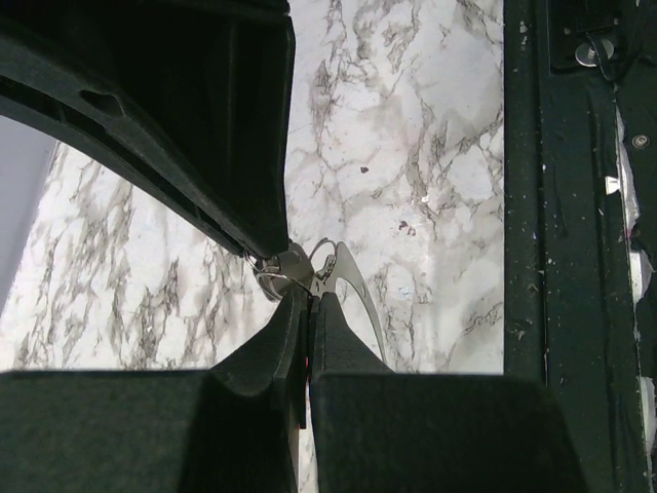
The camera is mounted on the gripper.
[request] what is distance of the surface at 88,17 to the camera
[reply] The camera is 3.4 inches from the surface at 88,17.
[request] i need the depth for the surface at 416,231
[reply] Looks like 15.5 inches.
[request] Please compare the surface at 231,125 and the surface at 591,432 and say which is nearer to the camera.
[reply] Looks like the surface at 231,125.
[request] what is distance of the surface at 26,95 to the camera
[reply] Maybe 3.9 inches.
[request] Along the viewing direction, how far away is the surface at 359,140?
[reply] The surface at 359,140 sits about 17.6 inches away.
